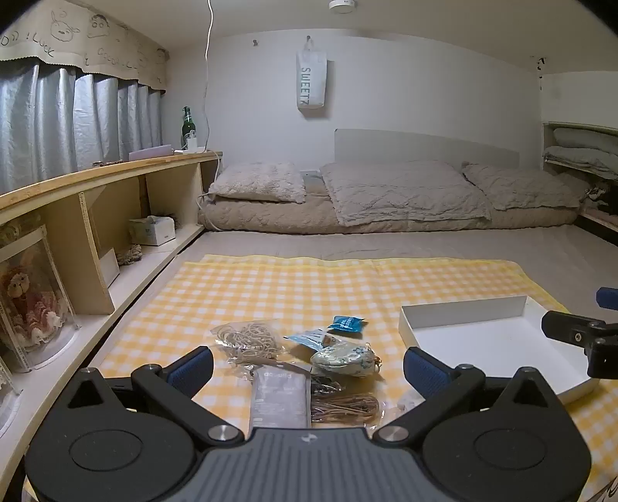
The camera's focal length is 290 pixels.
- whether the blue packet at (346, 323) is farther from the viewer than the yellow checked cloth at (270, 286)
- no
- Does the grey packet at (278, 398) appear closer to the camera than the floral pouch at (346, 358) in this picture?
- yes
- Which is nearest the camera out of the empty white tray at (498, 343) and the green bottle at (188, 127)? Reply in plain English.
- Between the empty white tray at (498, 343) and the green bottle at (188, 127), the one closer to the camera is the empty white tray.
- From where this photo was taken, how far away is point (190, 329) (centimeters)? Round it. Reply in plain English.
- The distance between the lens and point (190, 329) is 49 centimeters.
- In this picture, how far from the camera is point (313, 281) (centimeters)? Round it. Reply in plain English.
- From where the picture was taken, point (313, 281) is about 71 centimeters away.
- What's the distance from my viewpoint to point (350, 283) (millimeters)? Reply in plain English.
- Along the camera's viewing axis, point (350, 283) is 698 millimeters out.
